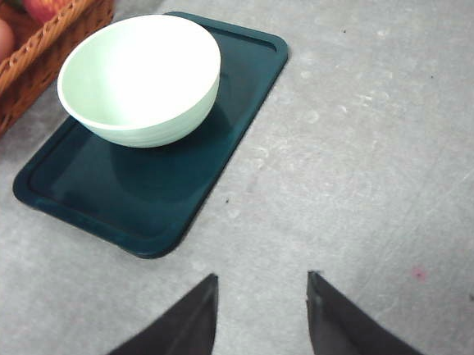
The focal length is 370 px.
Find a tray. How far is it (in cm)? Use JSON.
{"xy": [136, 198], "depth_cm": 31.3}
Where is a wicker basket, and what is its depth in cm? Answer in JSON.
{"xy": [27, 73], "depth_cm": 34.9}
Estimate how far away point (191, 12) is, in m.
0.441
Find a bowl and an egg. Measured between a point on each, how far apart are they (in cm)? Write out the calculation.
Bowl: at (138, 82), depth ≈ 35.4 cm
Egg: at (3, 40), depth ≈ 37.2 cm
Gap in the image plane ≈ 15.0 cm
Depth gap = 37.2 - 35.4 = 1.8 cm
Straight-line distance = √(gap in the image plane² + depth gap²) = √(15.0² + 1.8²) = 15.1 cm
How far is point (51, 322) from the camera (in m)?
0.271
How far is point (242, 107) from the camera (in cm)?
35.7
